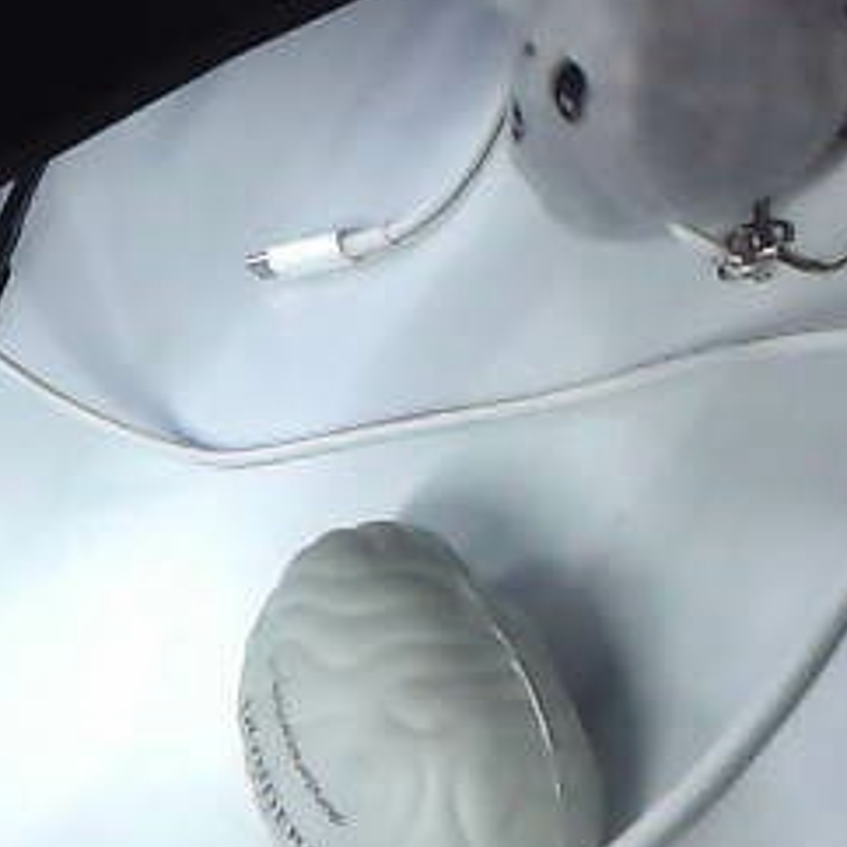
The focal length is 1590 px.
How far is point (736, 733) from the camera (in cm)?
25.8
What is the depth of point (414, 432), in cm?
31.6
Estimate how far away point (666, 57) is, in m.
0.243
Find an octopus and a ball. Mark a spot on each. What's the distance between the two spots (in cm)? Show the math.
Octopus: at (705, 1), depth: about 24.3 cm
Ball: at (411, 736), depth: about 24.1 cm
Gap across the image: about 12.1 cm
Depth gap = 24.3 - 24.1 = 0.2 cm
Total distance = sqrt(gap across the image^2 + depth gap^2) = sqrt(12.1^2 + 0.2^2) = 12.1 cm
